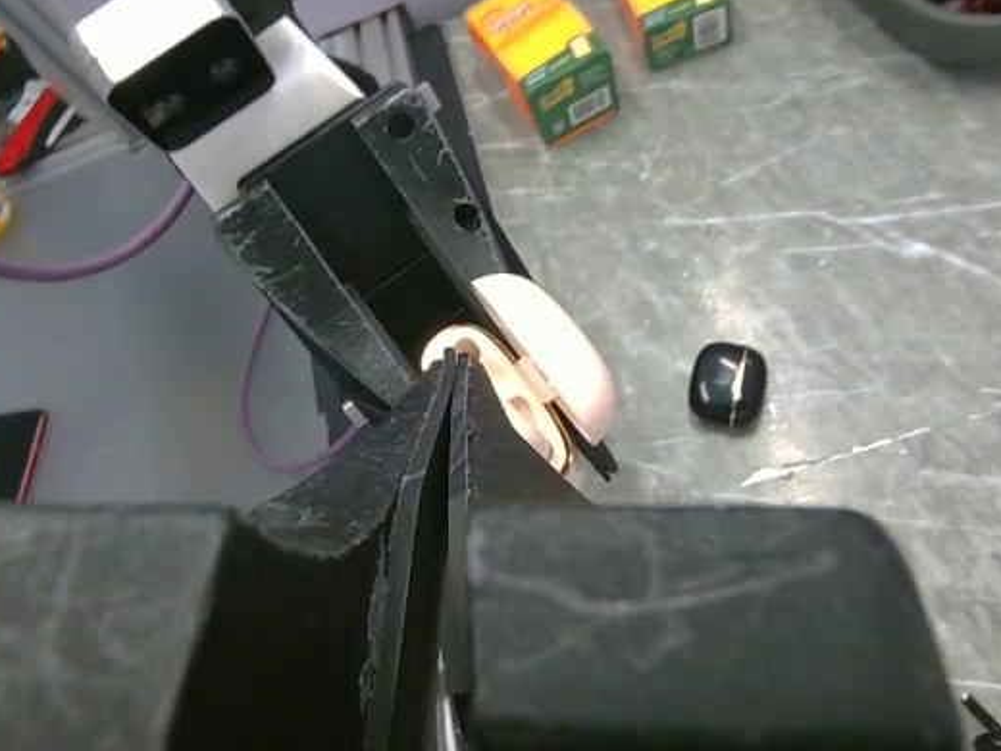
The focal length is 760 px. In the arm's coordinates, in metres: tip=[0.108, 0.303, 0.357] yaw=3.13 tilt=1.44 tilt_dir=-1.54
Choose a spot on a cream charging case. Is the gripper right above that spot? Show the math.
Cream charging case: at (555, 370)
Where the gripper would land: (658, 625)
Error right in the picture ≈ 0.014 m (as if seen from straight overhead; perspective puts the point's pixel left of the landing spot)
Error up in the picture ≈ 0.013 m
Picture right, in the arm's axes = (cos(yaw), sin(yaw)) = (cos(3.13), sin(3.13)) = (-1.000, 0.012)
Picture up, in the arm's axes = (-sin(yaw), cos(yaw)) = (-0.012, -1.000)
Move = error right · picture right + error up · picture up = 0.014 · (-1.000, 0.012) + 0.013 · (-0.012, -1.000) = (-0.014, -0.013) m
Goal = tip + move = (0.108, 0.303) + (-0.014, -0.013) = (0.094, 0.290) m
Distance to move = √((-0.014)² + (-0.013)²) = 0.019 m
Lined up (within 0.02 m)? 0.019 < 0.02, so yes
